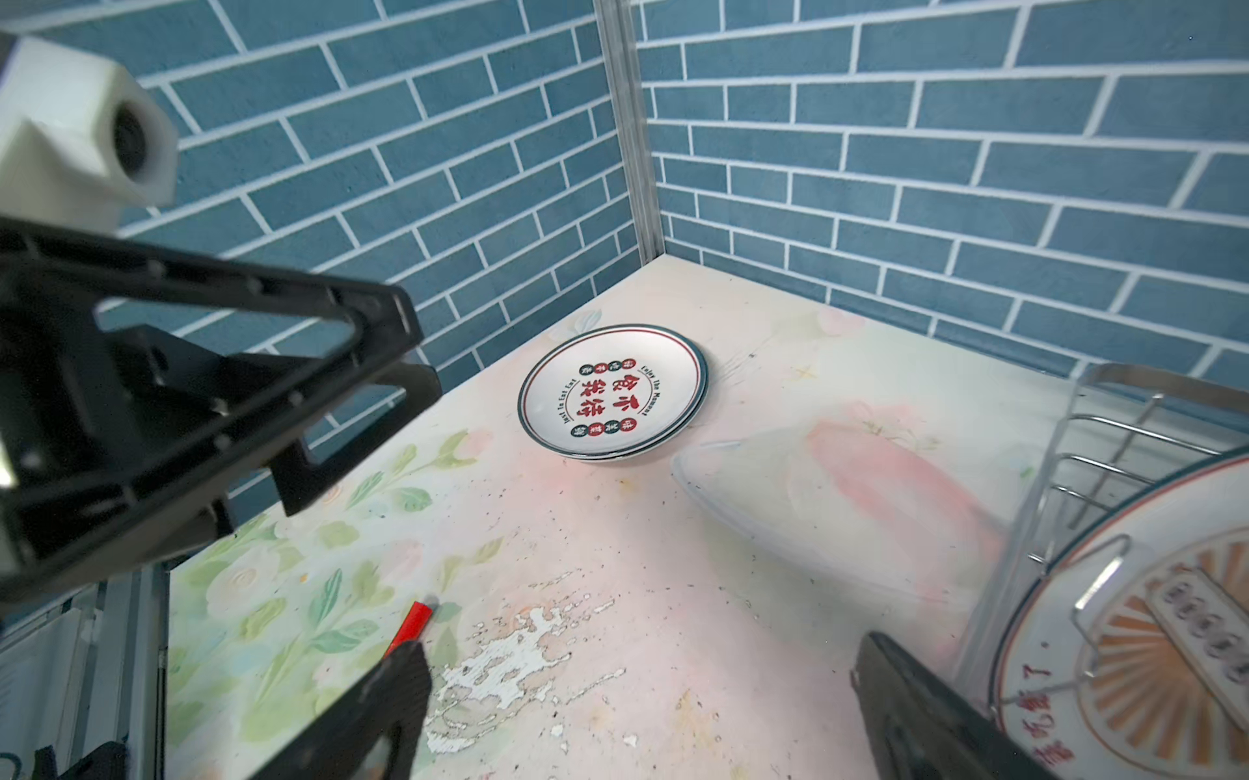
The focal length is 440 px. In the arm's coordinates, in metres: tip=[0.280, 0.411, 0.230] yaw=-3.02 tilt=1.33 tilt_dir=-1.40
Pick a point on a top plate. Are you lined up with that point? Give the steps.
Top plate: pixel (613, 388)
Going straight down, the gripper lands: below the picture
Error right in the picture: about -0.058 m
Error up in the picture: about 0.348 m
Picture right, in the arm's axes = (cos(yaw), sin(yaw)) = (cos(-3.02), sin(-3.02)) = (-0.993, -0.121)
Picture up, in the arm's axes = (-sin(yaw), cos(yaw)) = (0.121, -0.993)
Move = error right * picture right + error up * picture up = -0.058 * (-0.993, -0.121) + 0.348 * (0.121, -0.993) = (0.100, -0.339) m
Target = tip + move = (0.280, 0.411) + (0.100, -0.339) = (0.380, 0.072) m
Length of the move = sqrt(0.100^2 + (-0.339)^2) = 0.353 m
Lined up (within 0.02 m)? 0.353 >= 0.02, so no
